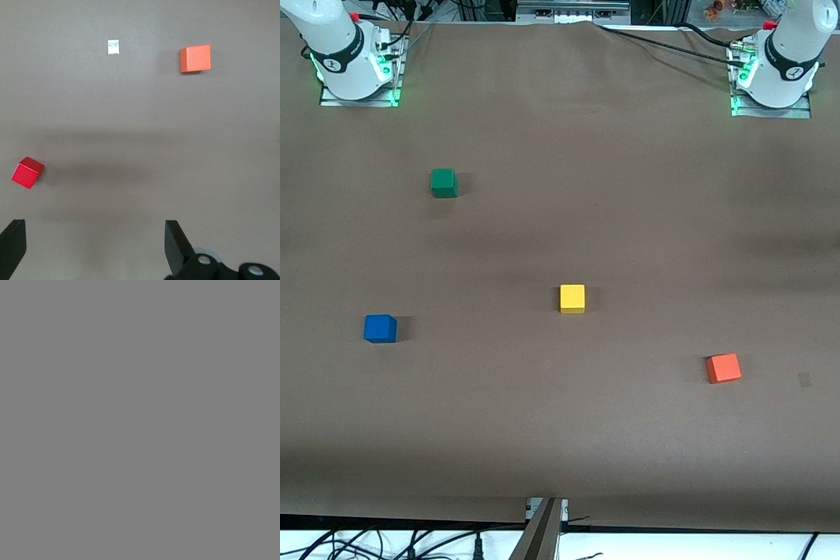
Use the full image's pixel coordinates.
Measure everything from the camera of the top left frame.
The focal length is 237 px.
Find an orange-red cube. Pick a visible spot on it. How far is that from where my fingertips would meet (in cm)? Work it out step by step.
Where the fingertips would meet: pixel (96, 225), depth ≈ 16.4 cm
Orange-red cube: pixel (195, 57), depth ≈ 48.0 cm
Ahead = object depth - fingertip depth = 48.0 - 16.4 = 31.6 cm
Right of the fingertips ≈ 18.2 cm
Down from the fingertips ≈ -22.1 cm
Distance = sqrt(ahead^2 + right^2 + down^2) = sqrt(31.6^2 + 18.2^2 + (-22.1)^2) = 42.6 cm
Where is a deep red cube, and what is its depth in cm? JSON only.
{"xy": [27, 172], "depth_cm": 53.8}
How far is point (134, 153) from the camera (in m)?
0.574
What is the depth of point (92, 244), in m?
0.632
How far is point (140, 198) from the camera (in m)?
0.601
